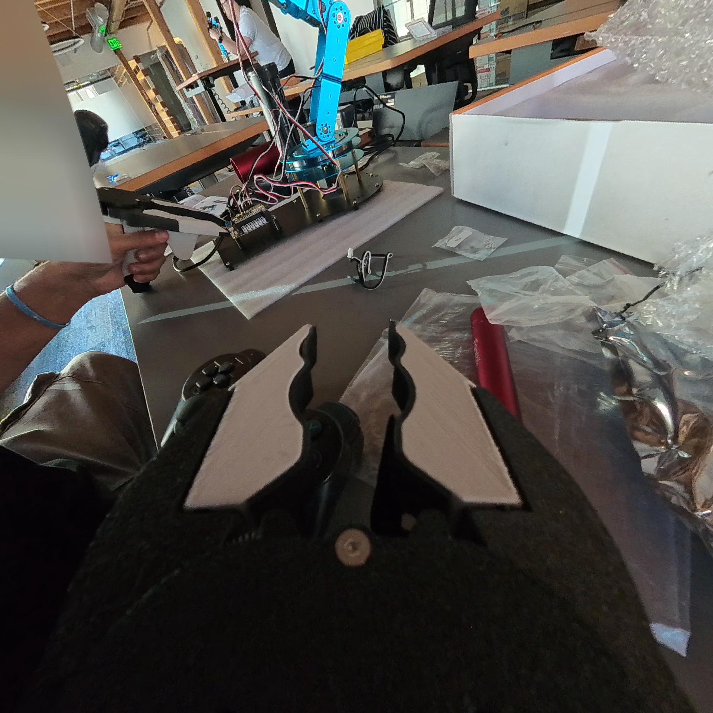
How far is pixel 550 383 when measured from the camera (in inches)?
7.11

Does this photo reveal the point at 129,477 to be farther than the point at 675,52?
Yes

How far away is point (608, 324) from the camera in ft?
0.556

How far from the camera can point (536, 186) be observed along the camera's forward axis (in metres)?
0.273

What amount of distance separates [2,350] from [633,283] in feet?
1.984

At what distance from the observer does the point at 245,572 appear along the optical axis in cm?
4.8

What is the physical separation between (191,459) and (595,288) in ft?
0.807

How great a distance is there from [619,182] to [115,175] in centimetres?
167.1

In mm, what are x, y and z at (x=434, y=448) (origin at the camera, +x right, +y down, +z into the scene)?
(19, 23, 74)

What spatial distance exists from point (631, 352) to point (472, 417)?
5.24 inches

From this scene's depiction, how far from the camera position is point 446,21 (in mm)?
1990

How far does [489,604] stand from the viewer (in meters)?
0.045

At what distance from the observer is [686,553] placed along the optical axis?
0.117m

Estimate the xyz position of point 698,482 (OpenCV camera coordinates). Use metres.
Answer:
(0.137, 0.051, 0.120)

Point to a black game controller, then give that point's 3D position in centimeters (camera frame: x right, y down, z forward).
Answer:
[216,376], at (-9.5, 1.3, 20.3)

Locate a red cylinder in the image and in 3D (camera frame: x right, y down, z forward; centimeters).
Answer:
(494, 370), at (8.2, 0.9, 17.8)

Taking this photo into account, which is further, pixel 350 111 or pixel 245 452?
pixel 350 111

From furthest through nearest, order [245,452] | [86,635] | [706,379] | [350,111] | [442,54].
1. [442,54]
2. [350,111]
3. [706,379]
4. [245,452]
5. [86,635]

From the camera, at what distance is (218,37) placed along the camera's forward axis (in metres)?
1.860
